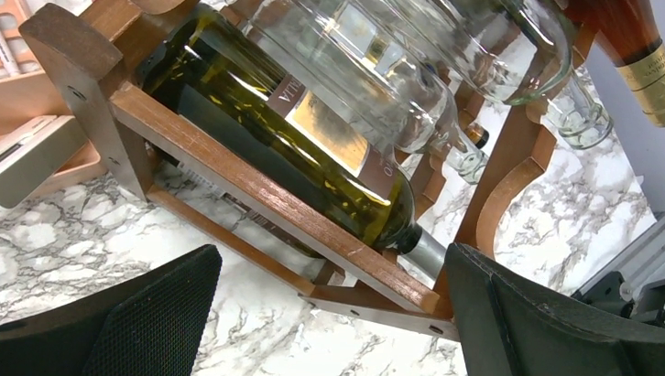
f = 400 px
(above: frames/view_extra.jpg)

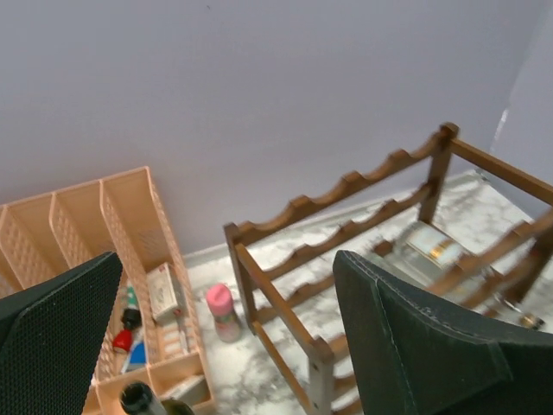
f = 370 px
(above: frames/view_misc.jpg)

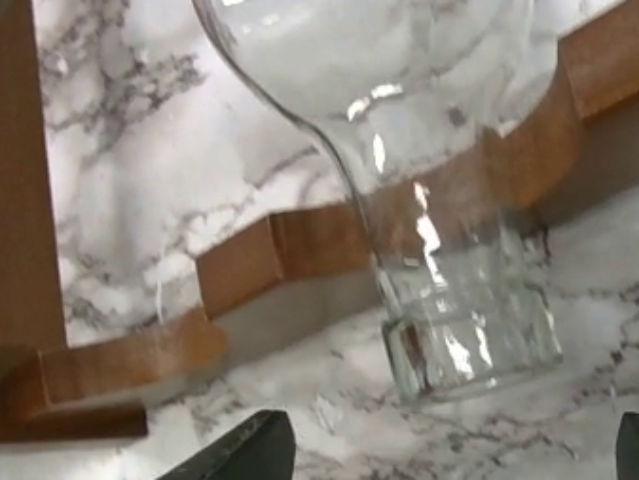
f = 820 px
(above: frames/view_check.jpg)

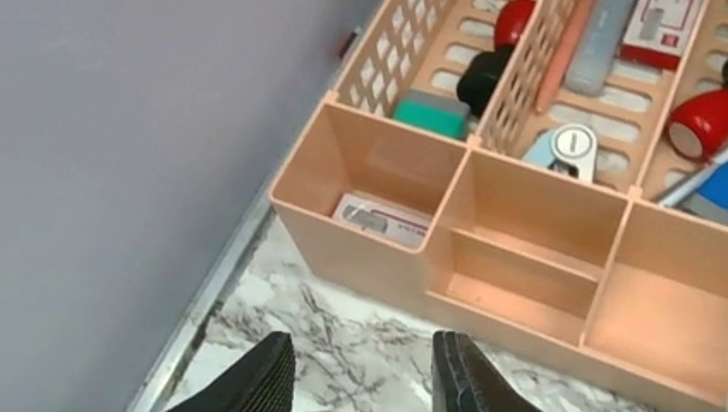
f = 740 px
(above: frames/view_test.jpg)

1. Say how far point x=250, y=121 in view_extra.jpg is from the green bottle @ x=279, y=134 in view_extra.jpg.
about 0.7 in
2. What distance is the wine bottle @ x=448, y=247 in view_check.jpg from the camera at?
about 5.5 in
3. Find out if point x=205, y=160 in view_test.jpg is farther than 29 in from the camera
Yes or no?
no
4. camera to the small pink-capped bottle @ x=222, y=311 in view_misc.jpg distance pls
about 24.0 in
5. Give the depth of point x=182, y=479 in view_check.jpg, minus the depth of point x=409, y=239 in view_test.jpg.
-12.2 in
